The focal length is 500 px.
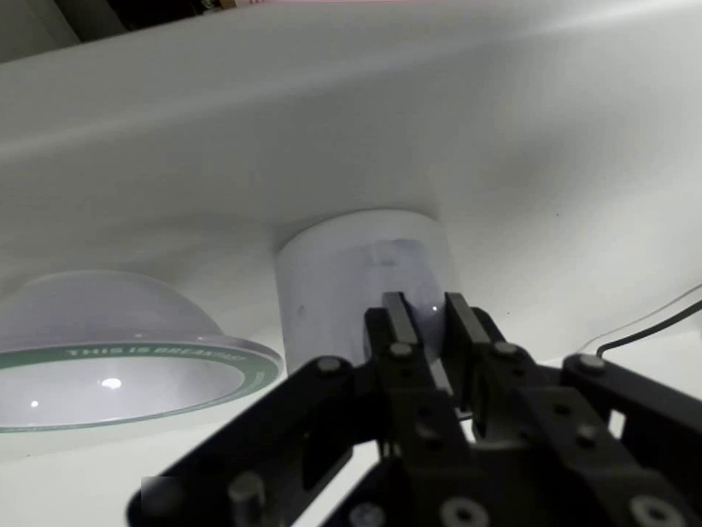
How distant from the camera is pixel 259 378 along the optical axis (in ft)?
0.772

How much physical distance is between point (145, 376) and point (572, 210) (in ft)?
0.735

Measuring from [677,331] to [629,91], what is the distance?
58.1 centimetres

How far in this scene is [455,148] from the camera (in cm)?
17.3

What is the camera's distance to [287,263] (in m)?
0.206

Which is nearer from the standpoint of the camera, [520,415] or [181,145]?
[520,415]

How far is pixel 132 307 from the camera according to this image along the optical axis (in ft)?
0.631

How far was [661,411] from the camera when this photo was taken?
10.5cm

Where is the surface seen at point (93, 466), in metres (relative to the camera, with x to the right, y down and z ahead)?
(-0.337, 0.265, 0.637)

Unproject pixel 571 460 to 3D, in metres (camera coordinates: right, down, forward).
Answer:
(0.036, 0.032, 0.084)

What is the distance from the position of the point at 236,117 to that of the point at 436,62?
57 millimetres

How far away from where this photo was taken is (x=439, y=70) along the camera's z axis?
13.9cm

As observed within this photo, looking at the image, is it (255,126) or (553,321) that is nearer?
(255,126)

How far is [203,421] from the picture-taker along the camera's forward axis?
2.023 feet

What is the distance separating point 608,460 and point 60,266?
7.69 inches

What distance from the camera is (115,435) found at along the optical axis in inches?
24.16

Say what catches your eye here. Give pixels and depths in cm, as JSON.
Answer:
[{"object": "cup", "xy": [326, 299], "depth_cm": 18.3}]

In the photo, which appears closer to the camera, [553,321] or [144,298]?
[144,298]
